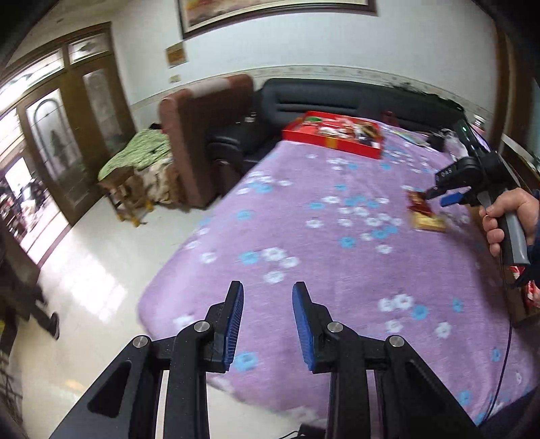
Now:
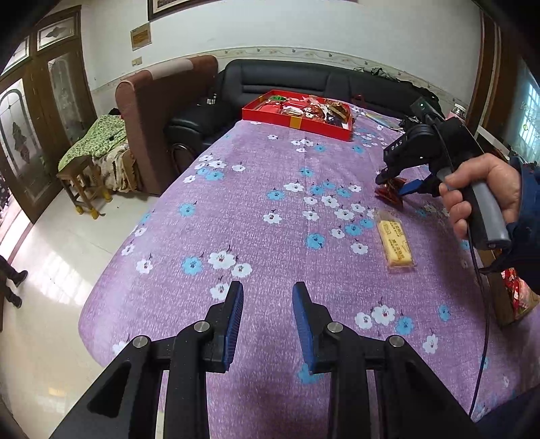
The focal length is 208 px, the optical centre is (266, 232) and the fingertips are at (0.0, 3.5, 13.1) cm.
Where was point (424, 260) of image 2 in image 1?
[441, 261]
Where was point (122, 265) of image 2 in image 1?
[187, 257]
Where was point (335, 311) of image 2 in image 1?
[362, 296]
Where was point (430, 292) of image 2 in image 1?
[445, 287]
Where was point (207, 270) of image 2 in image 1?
[262, 261]
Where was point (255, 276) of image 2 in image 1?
[300, 267]
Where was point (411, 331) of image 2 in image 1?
[425, 317]
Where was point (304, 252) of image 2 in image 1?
[339, 250]
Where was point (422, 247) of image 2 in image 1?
[440, 250]
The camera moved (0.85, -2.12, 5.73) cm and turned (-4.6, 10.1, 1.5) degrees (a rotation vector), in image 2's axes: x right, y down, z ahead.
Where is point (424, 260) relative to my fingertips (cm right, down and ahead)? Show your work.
Match in image 1: (441, 261)
Lens distortion: too large to triangulate
Depth ≈ 21.4 cm
Right of the camera ≈ 20.8 cm
Down from the camera ≈ 3.7 cm
Offset = (right, down, depth) - fingertips = (20.8, 3.7, 21.4) - (0.0, 3.5, 13.1) = (20.8, 0.2, 8.3) cm
Between the fingers? no
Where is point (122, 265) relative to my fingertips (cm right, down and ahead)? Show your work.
Match in image 1: (187, 257)
Lens distortion: too large to triangulate
Depth ≈ 19.2 cm
Right of the camera ≈ -16.3 cm
Down from the camera ≈ 3.8 cm
Offset = (right, down, depth) - fingertips = (-16.3, 3.8, 19.2) - (0.0, 3.5, 13.1) = (-16.3, 0.3, 6.1) cm
Between the fingers? no
